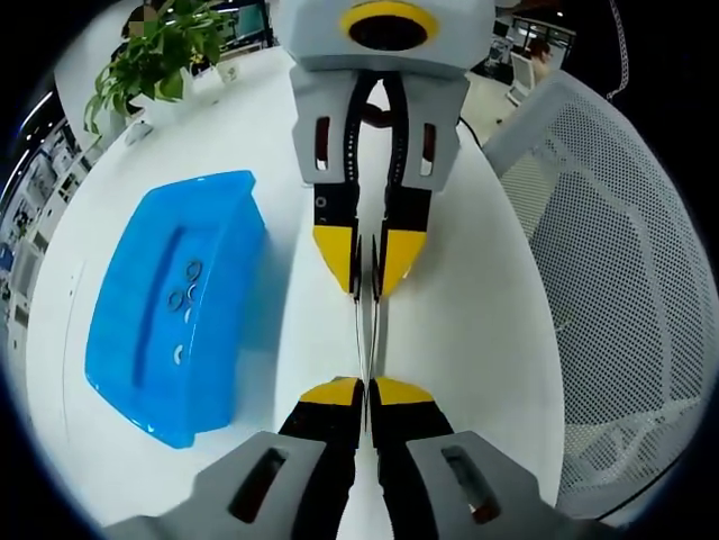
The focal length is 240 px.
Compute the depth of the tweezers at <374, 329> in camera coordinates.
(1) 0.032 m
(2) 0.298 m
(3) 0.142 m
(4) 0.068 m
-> 3
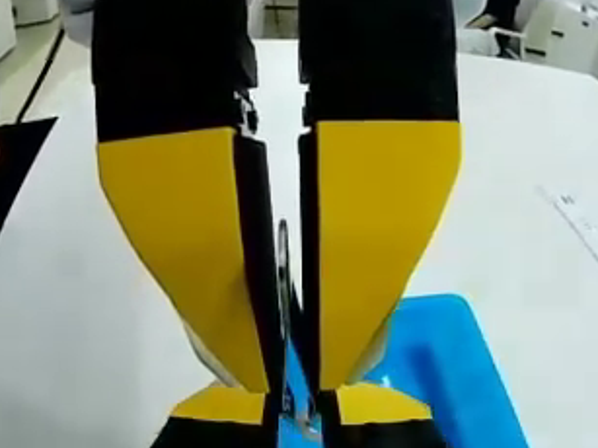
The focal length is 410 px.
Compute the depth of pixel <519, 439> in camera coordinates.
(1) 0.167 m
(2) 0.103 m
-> 1
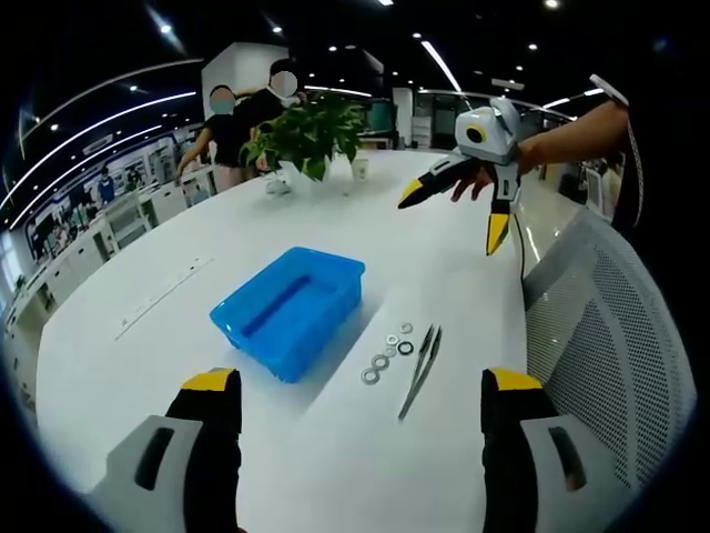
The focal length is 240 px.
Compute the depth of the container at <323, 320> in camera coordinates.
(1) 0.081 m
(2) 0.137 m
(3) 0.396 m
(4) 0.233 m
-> 4
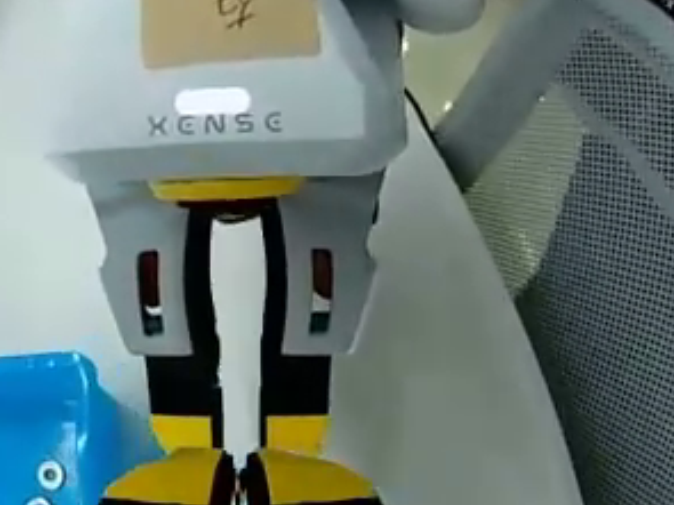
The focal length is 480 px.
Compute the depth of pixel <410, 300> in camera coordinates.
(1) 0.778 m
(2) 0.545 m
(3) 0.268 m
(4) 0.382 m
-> 3
